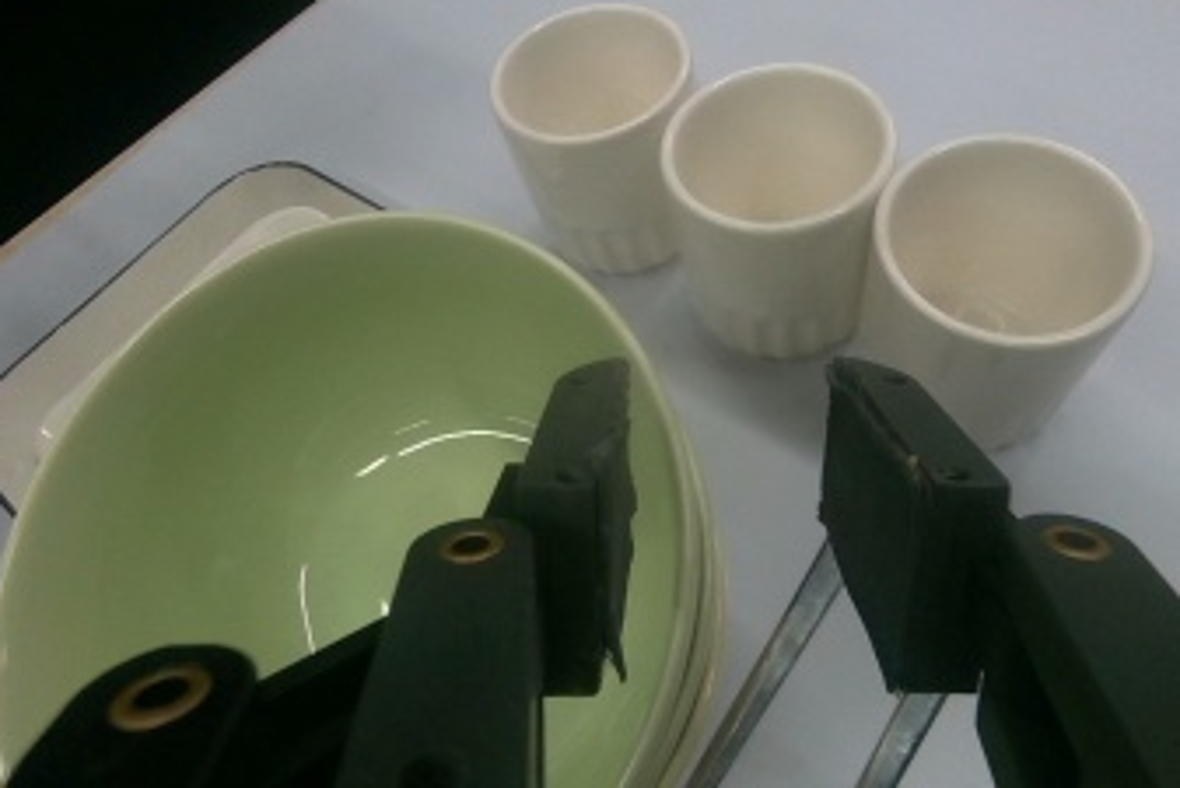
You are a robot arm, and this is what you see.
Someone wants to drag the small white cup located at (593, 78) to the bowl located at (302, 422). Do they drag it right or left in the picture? Left.
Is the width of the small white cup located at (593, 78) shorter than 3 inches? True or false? True.
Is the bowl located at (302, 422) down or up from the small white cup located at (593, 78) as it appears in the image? Down.
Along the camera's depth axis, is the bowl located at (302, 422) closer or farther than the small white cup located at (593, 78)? Closer.
